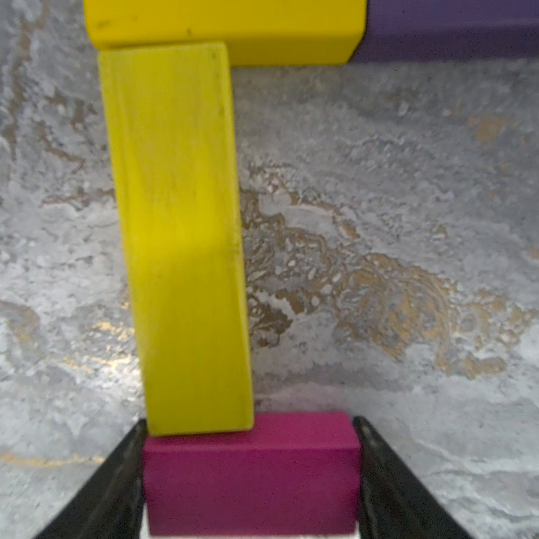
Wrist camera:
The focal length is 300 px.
[request] What lateral offset do the fingertips have to make up to be aligned with the purple block at (491, 28)?
(A) left 5.2 centimeters (B) right 5.2 centimeters
[reply] B
[request] So if I just push forward from here, do I pass within 5 centimeters of the long yellow block at (181, 234)?
(A) No (B) Yes
[reply] A
[request] Determine how far the end effector tips are from the magenta block at (250, 470).
[reply] 1.4 centimeters
[request] Please give the horizontal and the vertical move that line up the jaws with the short yellow block at (223, 28).
(A) left 0.7 centimeters, then down 10.1 centimeters (B) left 0.7 centimeters, then up 10.1 centimeters
[reply] B
[request] How far ahead of the fingertips is the long yellow block at (181, 234), measured along the gripper's pointing direction?
[reply] 0.6 centimeters
[request] In the camera on the hand, the purple block at (491, 28) is how much up or down from the gripper center line?
(A) down 10.1 centimeters (B) up 10.1 centimeters
[reply] B
